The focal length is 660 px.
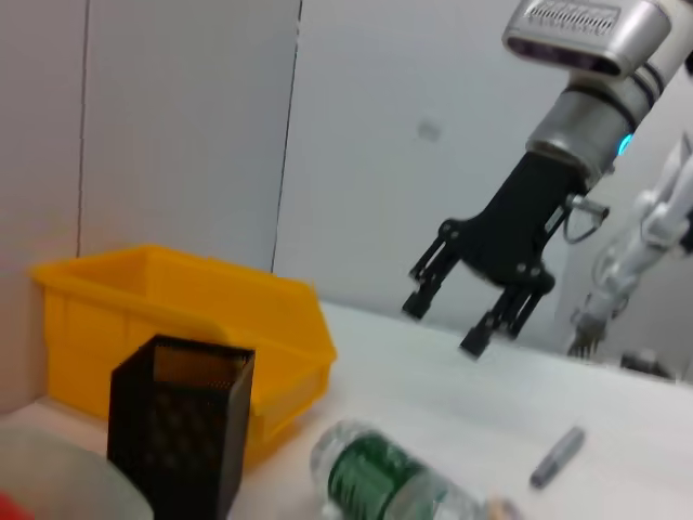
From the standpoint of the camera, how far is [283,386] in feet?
1.675

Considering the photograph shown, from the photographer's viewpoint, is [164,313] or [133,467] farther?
[164,313]

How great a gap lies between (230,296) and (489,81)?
1.517 ft

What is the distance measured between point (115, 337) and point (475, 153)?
544mm

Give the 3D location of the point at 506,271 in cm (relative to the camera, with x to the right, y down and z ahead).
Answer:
(13.1, 0.7, 52.0)

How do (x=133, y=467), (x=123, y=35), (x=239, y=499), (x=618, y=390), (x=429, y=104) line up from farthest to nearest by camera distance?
(x=429, y=104) > (x=618, y=390) > (x=123, y=35) > (x=239, y=499) > (x=133, y=467)

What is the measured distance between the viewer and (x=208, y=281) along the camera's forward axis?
622 millimetres

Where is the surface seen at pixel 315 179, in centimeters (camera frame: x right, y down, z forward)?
(-3.4, -12.0, 94.7)

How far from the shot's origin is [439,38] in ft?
2.819

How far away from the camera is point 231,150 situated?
2.639 feet

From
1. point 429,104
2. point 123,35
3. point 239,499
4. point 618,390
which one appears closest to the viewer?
point 239,499

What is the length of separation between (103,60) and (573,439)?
1.775 feet

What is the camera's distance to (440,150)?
888 mm

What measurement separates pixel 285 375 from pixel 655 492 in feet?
1.064

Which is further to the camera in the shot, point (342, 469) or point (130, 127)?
point (130, 127)

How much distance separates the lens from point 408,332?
0.869 metres

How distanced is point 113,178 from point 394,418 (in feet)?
1.127

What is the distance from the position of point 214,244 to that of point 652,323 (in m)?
2.078

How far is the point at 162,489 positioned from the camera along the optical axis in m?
0.403

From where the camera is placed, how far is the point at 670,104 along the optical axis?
2306mm

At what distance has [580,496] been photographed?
1.733 feet

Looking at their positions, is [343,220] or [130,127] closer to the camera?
[130,127]

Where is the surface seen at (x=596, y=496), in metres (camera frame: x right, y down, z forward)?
(0.204, 0.187, 0.531)
